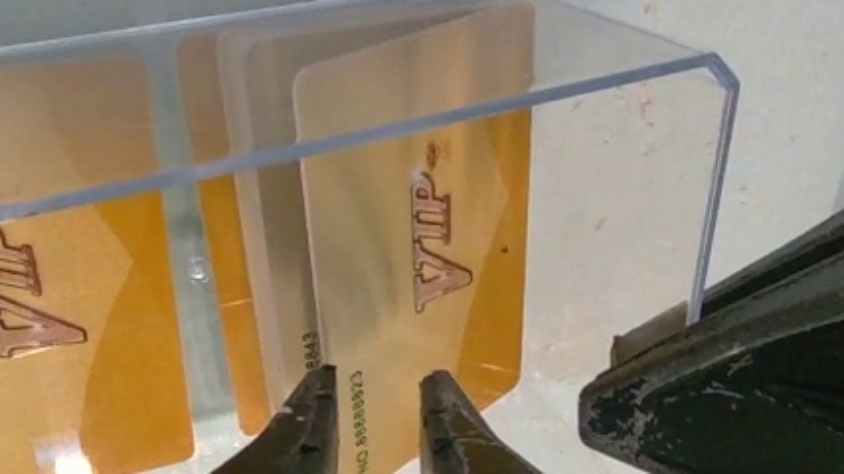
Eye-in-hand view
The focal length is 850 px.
What's the horizontal offset of the card located at (418, 200) from the tool tip in this view in metres? Leave out the unit. Positive means right. 0.006
Report the depth value at the card located at (418, 200). I need it in metres. Leave out the unit. 0.152
